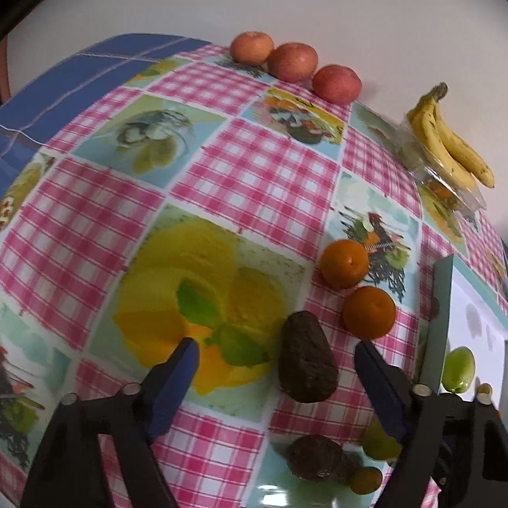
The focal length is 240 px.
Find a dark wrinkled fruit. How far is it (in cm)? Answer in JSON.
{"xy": [308, 367], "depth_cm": 12.2}
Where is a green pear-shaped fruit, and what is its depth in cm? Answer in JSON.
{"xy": [458, 374], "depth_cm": 15.6}
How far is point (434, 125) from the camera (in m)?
0.226
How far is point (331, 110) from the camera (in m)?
0.288
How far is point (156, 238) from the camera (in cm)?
14.5
